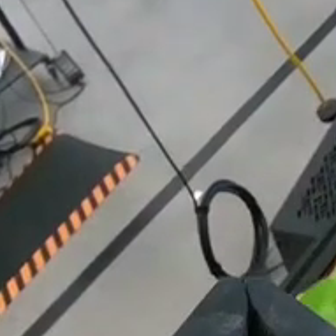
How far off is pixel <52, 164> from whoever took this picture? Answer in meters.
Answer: 2.357 meters
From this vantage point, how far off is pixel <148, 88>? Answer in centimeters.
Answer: 249.5 centimeters
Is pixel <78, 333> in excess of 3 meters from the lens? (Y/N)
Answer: N
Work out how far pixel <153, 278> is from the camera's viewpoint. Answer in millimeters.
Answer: 1694 millimeters
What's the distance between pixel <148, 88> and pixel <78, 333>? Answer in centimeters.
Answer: 118.9 centimeters
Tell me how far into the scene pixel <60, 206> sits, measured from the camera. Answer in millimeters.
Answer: 2133 millimeters
